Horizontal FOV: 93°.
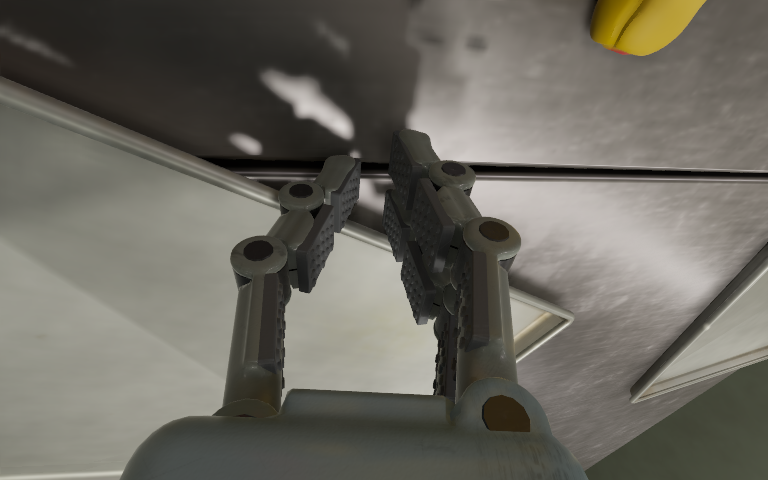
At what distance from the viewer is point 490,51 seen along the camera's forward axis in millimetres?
137

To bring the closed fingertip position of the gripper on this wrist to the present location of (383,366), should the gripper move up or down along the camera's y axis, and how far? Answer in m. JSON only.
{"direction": "down", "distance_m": 0.114}

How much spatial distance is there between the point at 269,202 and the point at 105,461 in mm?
258

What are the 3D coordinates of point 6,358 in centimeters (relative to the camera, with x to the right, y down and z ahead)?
(-17.5, 5.5, 17.0)

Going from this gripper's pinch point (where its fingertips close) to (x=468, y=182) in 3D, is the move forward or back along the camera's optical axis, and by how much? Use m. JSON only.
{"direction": "back", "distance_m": 0.032}

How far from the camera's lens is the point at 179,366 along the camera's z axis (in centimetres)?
20.8

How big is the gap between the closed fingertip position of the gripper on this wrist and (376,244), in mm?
30

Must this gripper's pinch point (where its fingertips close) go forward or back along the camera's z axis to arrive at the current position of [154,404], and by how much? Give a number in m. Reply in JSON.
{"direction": "forward", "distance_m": 0.082}

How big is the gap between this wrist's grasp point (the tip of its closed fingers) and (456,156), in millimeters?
45

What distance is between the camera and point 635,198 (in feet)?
0.723

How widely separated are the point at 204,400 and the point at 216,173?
0.181 meters

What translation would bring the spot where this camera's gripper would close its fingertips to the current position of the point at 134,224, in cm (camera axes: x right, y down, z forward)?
(-9.2, 1.4, -0.2)

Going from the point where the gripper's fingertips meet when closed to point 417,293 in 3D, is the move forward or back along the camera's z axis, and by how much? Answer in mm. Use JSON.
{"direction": "back", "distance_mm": 23}

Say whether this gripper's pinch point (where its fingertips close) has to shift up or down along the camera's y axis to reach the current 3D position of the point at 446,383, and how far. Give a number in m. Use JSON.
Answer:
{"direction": "down", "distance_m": 0.056}

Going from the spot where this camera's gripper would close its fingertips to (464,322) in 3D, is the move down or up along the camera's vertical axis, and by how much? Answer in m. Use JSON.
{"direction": "down", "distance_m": 0.038}

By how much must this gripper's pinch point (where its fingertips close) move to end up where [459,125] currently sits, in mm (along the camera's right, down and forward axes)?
(36, -28, 10)

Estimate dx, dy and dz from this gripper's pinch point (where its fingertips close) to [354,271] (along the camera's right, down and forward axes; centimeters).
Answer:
(-1.1, 3.7, 4.9)

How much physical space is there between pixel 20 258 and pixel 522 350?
0.996 feet

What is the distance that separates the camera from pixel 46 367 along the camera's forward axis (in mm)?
181

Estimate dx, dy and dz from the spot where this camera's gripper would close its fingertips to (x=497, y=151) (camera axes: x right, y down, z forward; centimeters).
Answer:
(5.6, -2.1, 2.4)
